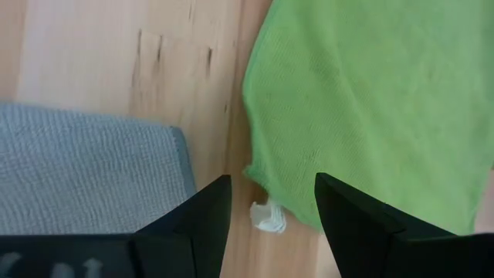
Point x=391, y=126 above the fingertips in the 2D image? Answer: yes
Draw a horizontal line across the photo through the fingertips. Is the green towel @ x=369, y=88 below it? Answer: no
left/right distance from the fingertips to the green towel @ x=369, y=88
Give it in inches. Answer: right by 3.3 inches
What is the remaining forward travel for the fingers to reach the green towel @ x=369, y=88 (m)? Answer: ~0.100 meters
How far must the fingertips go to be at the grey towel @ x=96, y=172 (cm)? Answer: ~7.5 centimeters
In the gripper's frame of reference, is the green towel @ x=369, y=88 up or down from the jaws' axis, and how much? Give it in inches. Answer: up by 1.1 inches
